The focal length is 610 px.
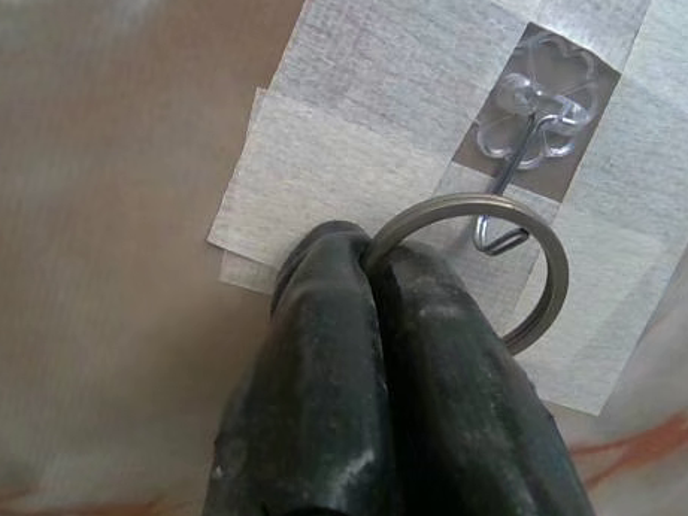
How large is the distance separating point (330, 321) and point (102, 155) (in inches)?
2.03

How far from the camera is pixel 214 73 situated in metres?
0.095

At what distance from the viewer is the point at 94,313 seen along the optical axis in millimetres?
107

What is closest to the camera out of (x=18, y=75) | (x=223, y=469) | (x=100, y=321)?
(x=223, y=469)

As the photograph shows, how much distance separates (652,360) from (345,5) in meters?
0.112

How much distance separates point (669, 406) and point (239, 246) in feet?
0.391

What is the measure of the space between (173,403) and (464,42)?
87mm

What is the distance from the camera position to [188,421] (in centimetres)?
12.3

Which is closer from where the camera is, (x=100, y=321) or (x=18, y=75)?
(x=18, y=75)

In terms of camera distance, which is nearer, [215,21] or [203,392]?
[215,21]

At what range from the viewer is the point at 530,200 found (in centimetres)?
12.1

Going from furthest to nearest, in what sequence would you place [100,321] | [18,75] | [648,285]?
[648,285] > [100,321] > [18,75]

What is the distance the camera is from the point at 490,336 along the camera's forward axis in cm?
7.3

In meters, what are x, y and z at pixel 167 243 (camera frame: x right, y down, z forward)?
(-0.031, -0.003, 0.105)

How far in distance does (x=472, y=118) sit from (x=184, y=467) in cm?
9.2

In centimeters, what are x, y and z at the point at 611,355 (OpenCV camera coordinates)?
(6.2, 2.3, 14.5)

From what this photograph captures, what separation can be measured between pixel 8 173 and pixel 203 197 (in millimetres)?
31

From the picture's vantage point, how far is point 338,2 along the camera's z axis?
0.096m

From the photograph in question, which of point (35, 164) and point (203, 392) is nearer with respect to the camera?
point (35, 164)

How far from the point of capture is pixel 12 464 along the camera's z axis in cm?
11.7

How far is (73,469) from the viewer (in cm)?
12.1

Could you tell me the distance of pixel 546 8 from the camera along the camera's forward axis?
0.105m

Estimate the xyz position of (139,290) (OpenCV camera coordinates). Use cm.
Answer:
(-3.7, 0.6, 10.7)
